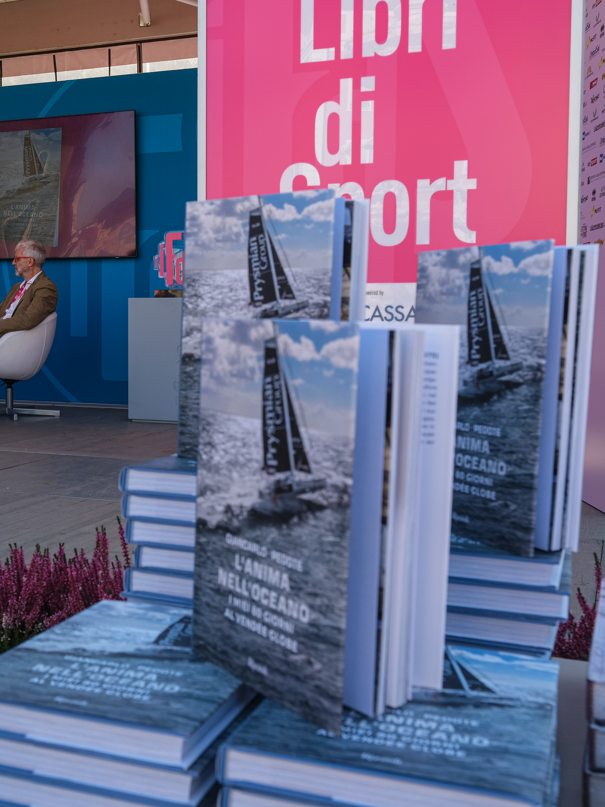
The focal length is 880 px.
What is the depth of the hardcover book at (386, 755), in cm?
54.5
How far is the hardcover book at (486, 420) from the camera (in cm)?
78.5
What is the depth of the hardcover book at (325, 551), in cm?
58.8
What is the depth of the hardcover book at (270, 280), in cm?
84.5
